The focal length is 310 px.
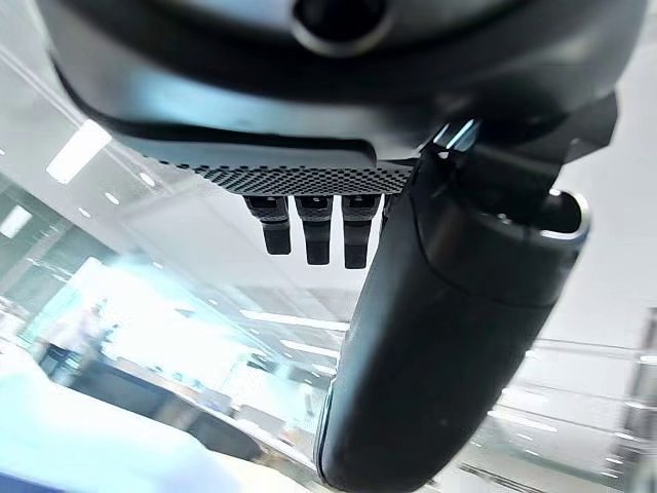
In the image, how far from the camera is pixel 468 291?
0.061m

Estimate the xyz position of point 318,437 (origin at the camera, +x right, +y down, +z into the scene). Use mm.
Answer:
(-8, 57, 99)

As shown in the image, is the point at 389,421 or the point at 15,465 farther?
the point at 15,465

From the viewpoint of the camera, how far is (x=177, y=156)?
67 mm

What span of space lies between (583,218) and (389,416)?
6.1 centimetres

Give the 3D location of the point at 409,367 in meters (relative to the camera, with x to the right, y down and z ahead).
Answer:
(0.015, 0.025, 0.071)

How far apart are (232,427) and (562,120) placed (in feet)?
3.990

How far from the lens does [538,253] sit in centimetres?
5.5

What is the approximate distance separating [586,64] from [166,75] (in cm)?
6.0

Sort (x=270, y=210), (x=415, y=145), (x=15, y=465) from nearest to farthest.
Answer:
(x=415, y=145) → (x=270, y=210) → (x=15, y=465)

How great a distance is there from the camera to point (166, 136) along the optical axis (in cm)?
5.8

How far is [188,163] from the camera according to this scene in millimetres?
71

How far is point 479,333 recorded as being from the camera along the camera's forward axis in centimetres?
6.5

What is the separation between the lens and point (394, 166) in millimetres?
77

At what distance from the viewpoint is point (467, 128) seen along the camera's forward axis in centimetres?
5.4

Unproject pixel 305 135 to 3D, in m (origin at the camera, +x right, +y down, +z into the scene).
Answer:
(-0.007, -0.023, 0.059)

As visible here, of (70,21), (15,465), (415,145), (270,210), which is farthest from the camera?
(15,465)

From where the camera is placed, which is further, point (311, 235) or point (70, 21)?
point (311, 235)

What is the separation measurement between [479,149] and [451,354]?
0.139 feet

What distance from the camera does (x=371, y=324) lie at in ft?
0.241

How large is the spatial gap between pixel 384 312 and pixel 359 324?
0.011 meters

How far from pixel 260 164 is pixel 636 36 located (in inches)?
2.75

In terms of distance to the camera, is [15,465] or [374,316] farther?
[15,465]
